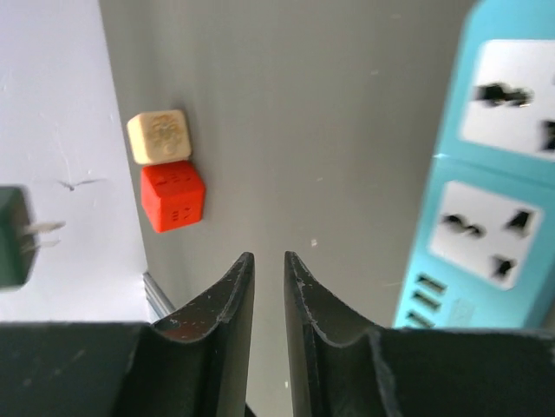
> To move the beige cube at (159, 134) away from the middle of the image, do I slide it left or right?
left
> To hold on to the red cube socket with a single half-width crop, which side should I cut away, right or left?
right
